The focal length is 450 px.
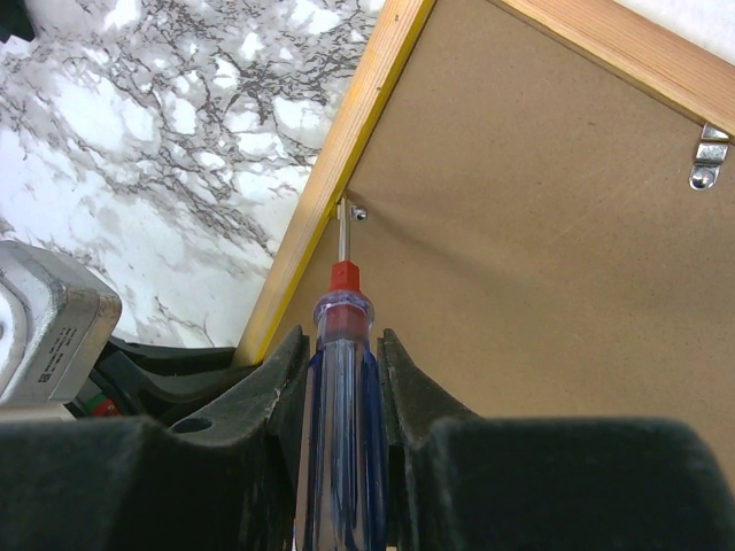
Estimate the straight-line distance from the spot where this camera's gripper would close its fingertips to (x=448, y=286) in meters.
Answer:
0.075

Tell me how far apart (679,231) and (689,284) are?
0.066ft

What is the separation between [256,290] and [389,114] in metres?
0.147

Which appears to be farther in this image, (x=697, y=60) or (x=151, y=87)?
(x=151, y=87)

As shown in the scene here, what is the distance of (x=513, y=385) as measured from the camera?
20.9 centimetres

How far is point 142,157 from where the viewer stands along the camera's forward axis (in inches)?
11.95

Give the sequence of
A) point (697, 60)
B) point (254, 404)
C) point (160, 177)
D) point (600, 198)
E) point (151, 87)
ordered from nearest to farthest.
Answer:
point (254, 404) → point (697, 60) → point (600, 198) → point (151, 87) → point (160, 177)

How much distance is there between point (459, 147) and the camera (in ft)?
0.613

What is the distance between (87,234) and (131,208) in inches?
2.85

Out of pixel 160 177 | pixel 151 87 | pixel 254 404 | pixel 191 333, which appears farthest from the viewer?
pixel 191 333

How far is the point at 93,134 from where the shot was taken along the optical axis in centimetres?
32.3

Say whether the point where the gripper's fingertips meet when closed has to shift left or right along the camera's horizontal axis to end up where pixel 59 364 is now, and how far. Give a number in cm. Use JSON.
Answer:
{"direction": "left", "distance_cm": 9.2}

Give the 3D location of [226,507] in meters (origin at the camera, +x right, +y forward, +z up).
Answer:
(-0.015, 0.046, -0.023)

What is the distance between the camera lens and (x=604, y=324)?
0.180 m

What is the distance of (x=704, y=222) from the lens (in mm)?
154

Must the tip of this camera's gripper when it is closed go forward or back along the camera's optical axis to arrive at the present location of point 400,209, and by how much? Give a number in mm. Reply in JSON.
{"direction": "forward", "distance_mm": 61}

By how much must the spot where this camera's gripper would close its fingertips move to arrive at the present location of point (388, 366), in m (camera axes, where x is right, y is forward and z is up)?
(0.010, -0.045, -0.001)

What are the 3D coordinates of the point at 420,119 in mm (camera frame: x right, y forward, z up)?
(21, 191, 68)

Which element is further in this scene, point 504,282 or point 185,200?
point 185,200

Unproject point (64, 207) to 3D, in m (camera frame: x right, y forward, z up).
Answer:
(-0.257, 0.373, 0.060)

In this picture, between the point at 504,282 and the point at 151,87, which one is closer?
the point at 504,282

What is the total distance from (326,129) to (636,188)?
142 mm

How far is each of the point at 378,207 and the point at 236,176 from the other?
4.03 inches

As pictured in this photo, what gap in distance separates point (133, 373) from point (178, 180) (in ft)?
0.501

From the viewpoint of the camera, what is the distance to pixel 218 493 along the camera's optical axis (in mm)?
43

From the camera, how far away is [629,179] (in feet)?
0.528

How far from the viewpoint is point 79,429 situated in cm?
3.3
